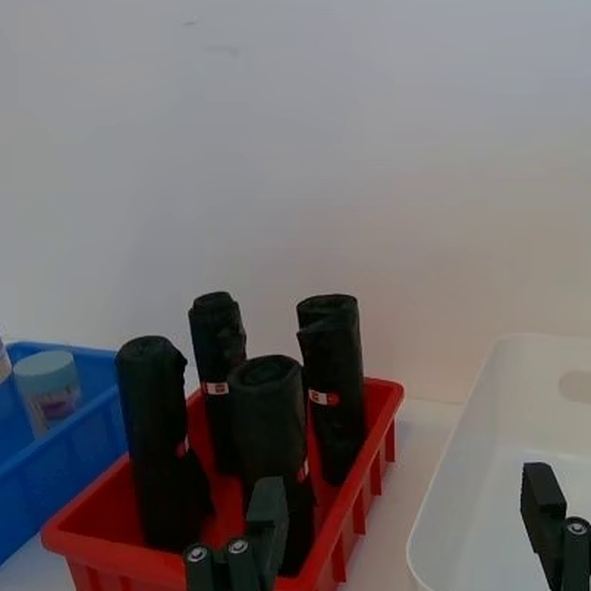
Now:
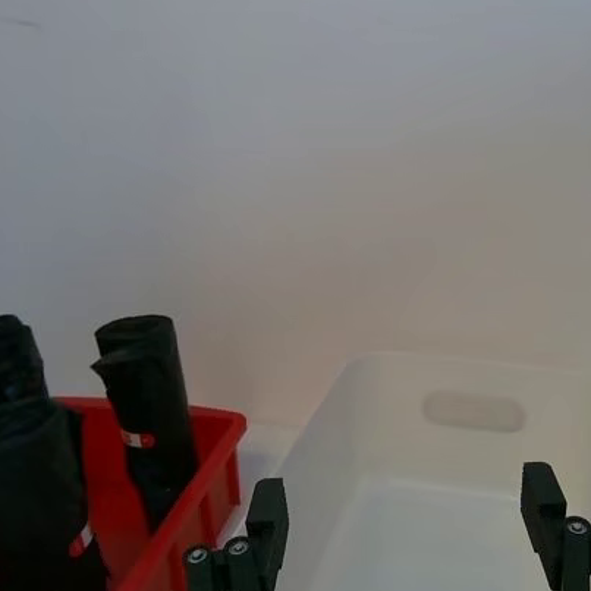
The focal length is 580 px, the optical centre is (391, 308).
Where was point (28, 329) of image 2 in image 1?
[236, 304]
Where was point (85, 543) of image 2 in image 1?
[305, 473]
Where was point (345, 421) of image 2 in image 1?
[492, 393]
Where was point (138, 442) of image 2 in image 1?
[325, 400]
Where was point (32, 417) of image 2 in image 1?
[276, 368]
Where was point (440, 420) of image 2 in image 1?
[574, 397]
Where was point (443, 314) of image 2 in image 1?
[576, 303]
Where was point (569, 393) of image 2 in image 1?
out of view
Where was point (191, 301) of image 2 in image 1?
[346, 286]
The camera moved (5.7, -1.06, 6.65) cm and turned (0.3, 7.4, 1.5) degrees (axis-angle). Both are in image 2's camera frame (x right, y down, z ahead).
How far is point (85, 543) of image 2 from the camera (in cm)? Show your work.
Same point in image 1: (305, 473)
Lens distortion: small
Without the rotation = (305, 473) rotated by (-0.3, -7.4, -1.5) degrees = (231, 484)
Shift in x = 231 - 85 = 146 px
Pixels from centre = 231 - 391 = -160 px
Depth = (focal length × move right - pixels from centre × move ahead) / shift = (580 × 5.7 - (-160) × 6.65) / 146 = (3306 - (-1064)) / 146 = 4370 / 146 = 29.9 cm
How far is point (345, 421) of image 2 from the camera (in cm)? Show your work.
Same point in image 1: (492, 393)
Lens distortion: small
Without the rotation = (492, 393) rotated by (-0.3, -7.4, -1.5) degrees = (418, 393)
Shift in x = 418 - 345 = 73 px
Pixels from centre = 418 - 391 = 27 px
Depth = (focal length × move right - pixels from centre × move ahead) / shift = (580 × 5.7 - 27 × 6.65) / 73 = (3306 - 179.55) / 73 = 3126.45 / 73 = 42.8 cm
